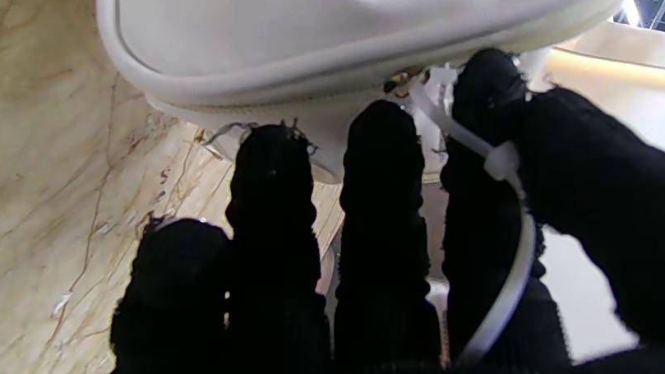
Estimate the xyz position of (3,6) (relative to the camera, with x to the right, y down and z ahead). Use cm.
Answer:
(-10.9, -6.0, 15.2)

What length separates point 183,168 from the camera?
0.903ft

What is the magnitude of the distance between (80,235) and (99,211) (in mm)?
13

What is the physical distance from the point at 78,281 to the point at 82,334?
1.31 inches

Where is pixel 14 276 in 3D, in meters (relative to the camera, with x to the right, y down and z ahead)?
(-0.127, 0.035, 0.190)

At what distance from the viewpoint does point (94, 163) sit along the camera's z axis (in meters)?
0.21

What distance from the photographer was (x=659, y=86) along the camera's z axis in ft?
2.98

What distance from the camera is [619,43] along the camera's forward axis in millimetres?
1024

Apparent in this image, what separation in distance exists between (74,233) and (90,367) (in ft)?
0.28

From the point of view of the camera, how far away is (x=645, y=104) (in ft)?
2.89

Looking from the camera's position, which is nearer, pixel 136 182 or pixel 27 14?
pixel 27 14

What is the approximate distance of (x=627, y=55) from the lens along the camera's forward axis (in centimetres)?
99.6

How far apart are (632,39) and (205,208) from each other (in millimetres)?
1149

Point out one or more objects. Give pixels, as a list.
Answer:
- white plastic tie (524, 253)

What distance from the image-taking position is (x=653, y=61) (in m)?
0.97

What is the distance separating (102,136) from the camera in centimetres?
20.9

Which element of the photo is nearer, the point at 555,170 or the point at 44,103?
the point at 555,170

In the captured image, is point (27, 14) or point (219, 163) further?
point (219, 163)
